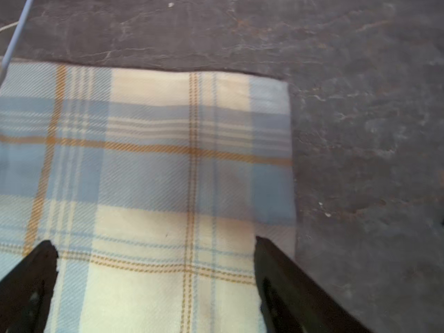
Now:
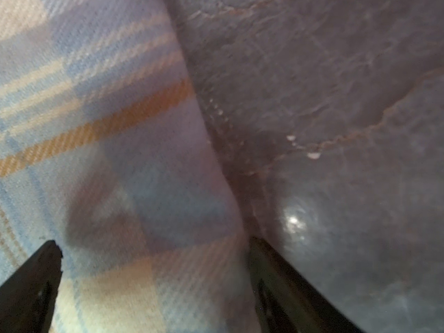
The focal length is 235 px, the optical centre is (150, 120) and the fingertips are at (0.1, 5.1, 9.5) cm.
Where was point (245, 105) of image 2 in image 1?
[306, 181]
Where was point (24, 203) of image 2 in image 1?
[207, 172]
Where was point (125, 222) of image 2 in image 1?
[246, 202]
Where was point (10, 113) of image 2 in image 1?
[222, 135]
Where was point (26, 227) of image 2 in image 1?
[204, 183]
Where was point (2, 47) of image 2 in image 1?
[230, 111]
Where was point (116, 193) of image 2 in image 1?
[247, 188]
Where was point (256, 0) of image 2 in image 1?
[321, 146]
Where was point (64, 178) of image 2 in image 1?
[228, 170]
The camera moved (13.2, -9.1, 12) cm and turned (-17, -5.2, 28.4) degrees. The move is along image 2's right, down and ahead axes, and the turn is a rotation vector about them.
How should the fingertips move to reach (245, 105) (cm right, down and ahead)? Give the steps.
In image 1: (306, 181)
Lens distortion: small
Without the rotation = (306, 181) rotated by (17, 5.2, -28.4) degrees = (335, 21)
Parallax in x = 335 − 245 = 90 px
Pixels from centre = 335 − 150 = 185 px
Depth = (focal length × move right − pixels from centre × move ahead) / parallax = (235 × 13.2 − 185 × 12) / 90 = (3102 − 2220) / 90 = 882 / 90 = 9.8 cm
Right of the camera = (x − centre x) × depth / focal length = (245 − 150) × 9.8 / 235 = 4.0 cm
Down from the camera = (y − centre y) × depth / focal length = (105 − 120) × 9.8 / 235 = -0.6 cm
From the fingertips = (right, down, depth) − fingertips = (4.0, -0.6, 9.8) − (0.1, 5.1, 9.5) = (3.9, -5.7, 0.3) cm
Is that point where the fingertips would close? no
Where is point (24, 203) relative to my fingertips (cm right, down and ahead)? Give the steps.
In image 1: (207, 172)
Lens distortion: small
Without the rotation = (207, 172) rotated by (17, 5.2, -28.4) degrees = (231, 65)
Parallax in x = 231 − 24 = 207 px
Pixels from centre = 231 − 150 = 81 px
Depth = (focal length × move right − pixels from centre × move ahead) / parallax = (235 × 13.2 − 81 × 12) / 207 = (3102 − 972) / 207 = 2130 / 207 = 10.3 cm
Right of the camera ≈ -5.5 cm
Down from the camera ≈ 3.4 cm
From the fingertips = (right, down, depth) − fingertips = (-5.5, 3.4, 10.3) − (0.1, 5.1, 9.5) = (-5.6, -1.7, 0.8) cm
Is that point where the fingertips would close? no
